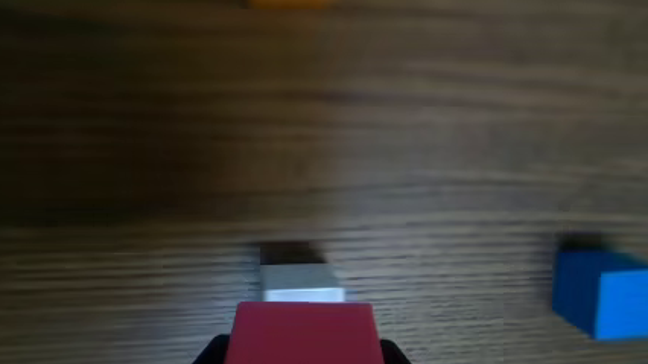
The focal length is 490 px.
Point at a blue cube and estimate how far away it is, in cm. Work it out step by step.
Pixel: (610, 287)
Edges: (610, 252), (610, 340)
Apparent span = 340 - 252 = 88 px
Actual span ≈ 3.3 cm
Distance from the camera = focal length · actual span / apparent span = 490 · 3.3 / 88 = 18.4 cm
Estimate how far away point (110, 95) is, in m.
0.170
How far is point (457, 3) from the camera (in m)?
0.182
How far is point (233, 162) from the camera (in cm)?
17.8
